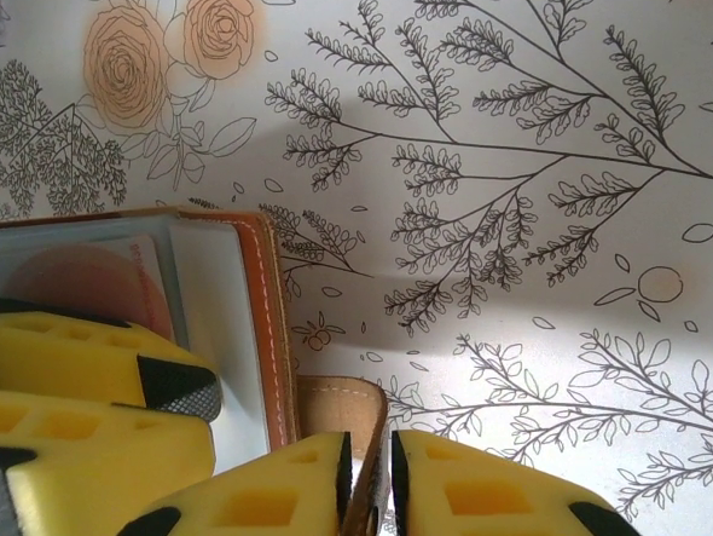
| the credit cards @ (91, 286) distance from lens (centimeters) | 15.1 |
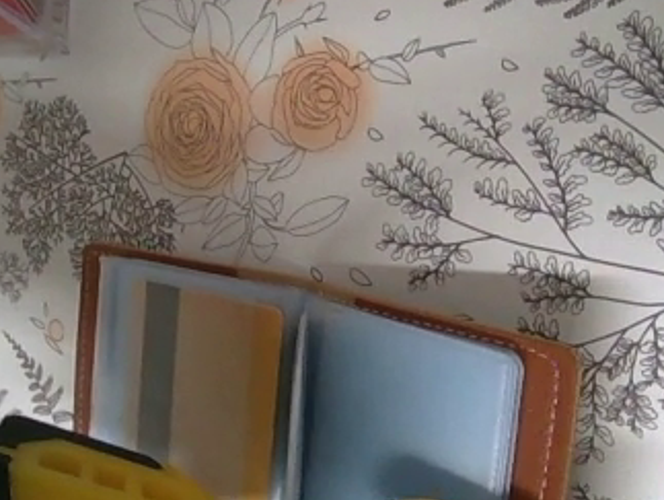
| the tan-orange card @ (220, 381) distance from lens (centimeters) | 21.9 |
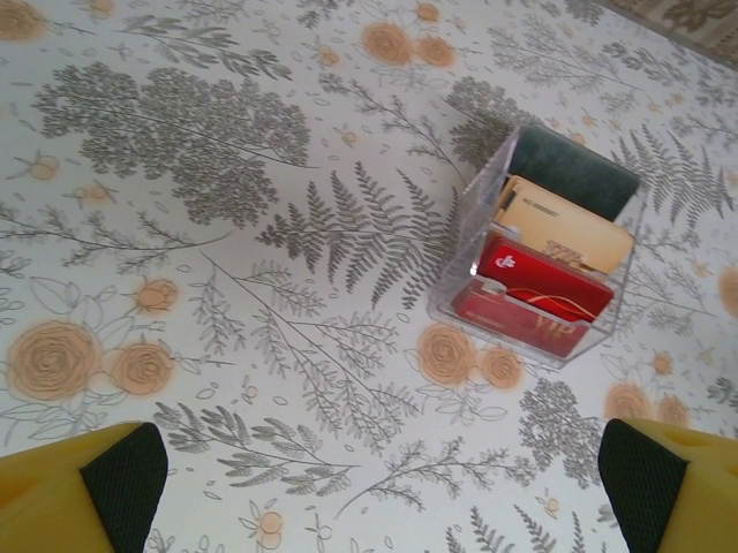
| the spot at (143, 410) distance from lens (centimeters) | 22.8 |
